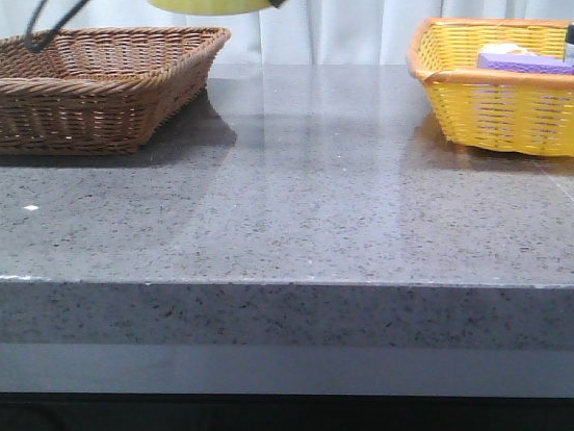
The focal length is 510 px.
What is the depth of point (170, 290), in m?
0.253
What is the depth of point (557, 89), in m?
0.336
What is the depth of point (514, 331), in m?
0.258
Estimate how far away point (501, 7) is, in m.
0.818
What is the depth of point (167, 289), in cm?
25.2
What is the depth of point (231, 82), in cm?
84.9
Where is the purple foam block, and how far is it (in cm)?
(498, 62), 38.7 cm
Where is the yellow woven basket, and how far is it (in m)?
(567, 116), 0.353 m
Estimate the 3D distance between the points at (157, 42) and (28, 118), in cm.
32.0
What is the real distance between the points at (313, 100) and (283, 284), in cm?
67.8
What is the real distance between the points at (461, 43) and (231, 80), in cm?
37.4
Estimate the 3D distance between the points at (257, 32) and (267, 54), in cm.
3.7
